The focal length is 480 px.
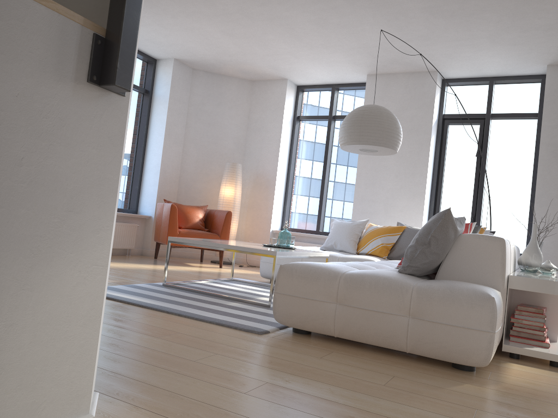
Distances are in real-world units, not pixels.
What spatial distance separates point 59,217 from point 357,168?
6122 millimetres

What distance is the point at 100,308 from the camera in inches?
48.4

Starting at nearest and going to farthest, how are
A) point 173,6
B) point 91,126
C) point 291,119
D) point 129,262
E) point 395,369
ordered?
point 91,126 < point 395,369 < point 173,6 < point 129,262 < point 291,119

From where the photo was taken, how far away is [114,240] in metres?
6.59

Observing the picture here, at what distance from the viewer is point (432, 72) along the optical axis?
6595 mm

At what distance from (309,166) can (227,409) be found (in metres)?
6.41

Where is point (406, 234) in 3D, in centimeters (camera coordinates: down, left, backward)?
(29, -144, -546)

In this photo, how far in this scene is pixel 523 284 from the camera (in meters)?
2.90

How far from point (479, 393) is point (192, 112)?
253 inches

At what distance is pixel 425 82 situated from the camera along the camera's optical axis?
261 inches

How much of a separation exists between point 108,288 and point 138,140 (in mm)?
4084

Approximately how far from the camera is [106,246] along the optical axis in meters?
1.23

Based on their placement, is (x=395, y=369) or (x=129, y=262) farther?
(x=129, y=262)

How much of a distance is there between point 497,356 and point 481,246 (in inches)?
26.9

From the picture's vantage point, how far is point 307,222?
7.78 metres

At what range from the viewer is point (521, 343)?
302 centimetres

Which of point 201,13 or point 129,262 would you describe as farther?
point 129,262

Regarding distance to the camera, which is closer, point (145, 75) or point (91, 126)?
point (91, 126)

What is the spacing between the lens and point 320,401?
1.79 m

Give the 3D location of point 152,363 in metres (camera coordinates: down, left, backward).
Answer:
(0.65, 0.53, -2.02)

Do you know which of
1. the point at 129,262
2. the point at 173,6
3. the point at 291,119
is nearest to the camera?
the point at 173,6

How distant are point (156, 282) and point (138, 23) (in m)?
3.59

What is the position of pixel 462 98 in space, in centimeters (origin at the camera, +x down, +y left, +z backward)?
(-156, -260, -683)
